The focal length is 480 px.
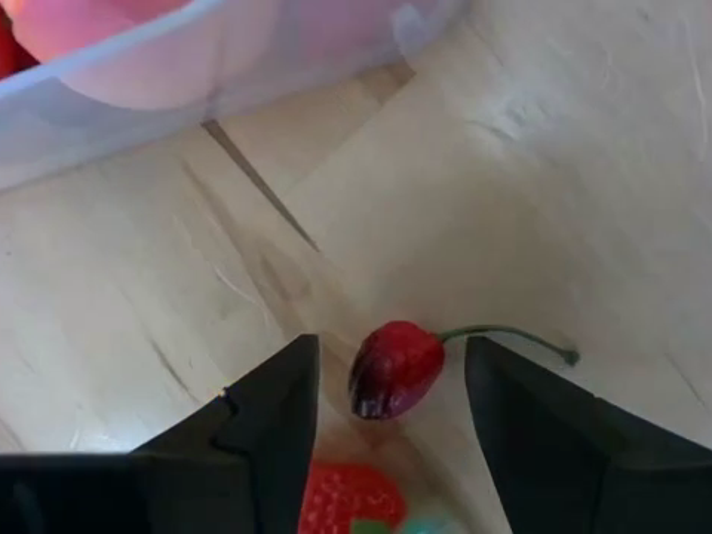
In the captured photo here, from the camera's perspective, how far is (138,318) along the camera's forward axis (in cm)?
13.4

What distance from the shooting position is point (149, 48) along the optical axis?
0.083 meters

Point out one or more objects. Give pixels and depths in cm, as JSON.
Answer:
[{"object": "strawberry", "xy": [346, 502], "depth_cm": 11.5}, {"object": "dark red cherry", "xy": [393, 368], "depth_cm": 10.6}]

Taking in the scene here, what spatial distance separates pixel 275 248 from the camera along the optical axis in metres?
0.121

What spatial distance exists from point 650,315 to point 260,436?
8.7 centimetres

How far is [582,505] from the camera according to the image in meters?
0.063

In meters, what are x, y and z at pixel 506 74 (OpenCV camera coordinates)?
(0.032, -0.041, 0.103)

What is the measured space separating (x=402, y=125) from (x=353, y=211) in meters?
0.023

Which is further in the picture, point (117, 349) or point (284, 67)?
point (117, 349)

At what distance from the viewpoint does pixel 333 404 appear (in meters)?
0.123

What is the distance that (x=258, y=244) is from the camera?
0.401 ft

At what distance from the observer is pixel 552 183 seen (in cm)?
10.4

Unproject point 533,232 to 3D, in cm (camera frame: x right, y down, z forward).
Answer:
(3.9, -0.8, 10.6)

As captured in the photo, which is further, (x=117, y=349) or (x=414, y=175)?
(x=117, y=349)

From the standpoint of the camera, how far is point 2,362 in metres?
0.148

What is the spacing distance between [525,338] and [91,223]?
0.119 meters

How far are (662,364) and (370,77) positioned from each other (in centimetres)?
9.0

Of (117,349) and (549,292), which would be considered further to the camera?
(117,349)
